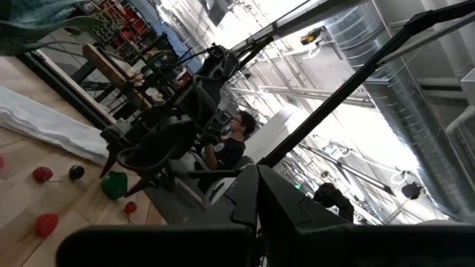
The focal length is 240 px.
The remaining forward travel before the fingers are even with the red cherry at pixel x=41, y=173 is 230 millimeters.
In this image, the red cherry at pixel x=41, y=173 sits on the gripper's left.
